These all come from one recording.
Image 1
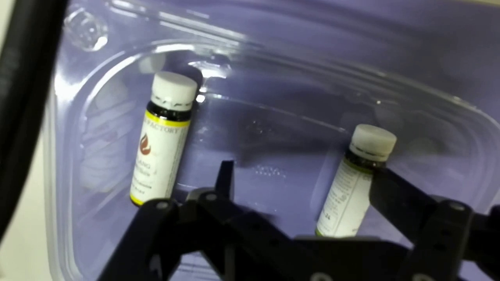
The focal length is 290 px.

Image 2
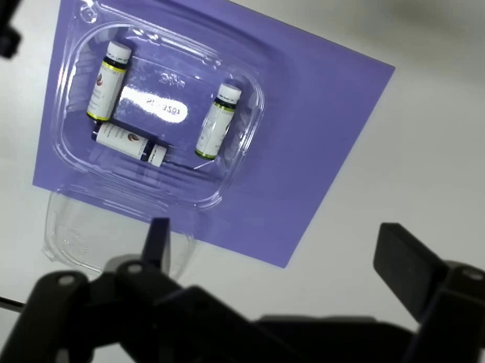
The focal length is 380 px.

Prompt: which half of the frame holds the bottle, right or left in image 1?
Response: right

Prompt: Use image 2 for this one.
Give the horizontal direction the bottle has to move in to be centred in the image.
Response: right

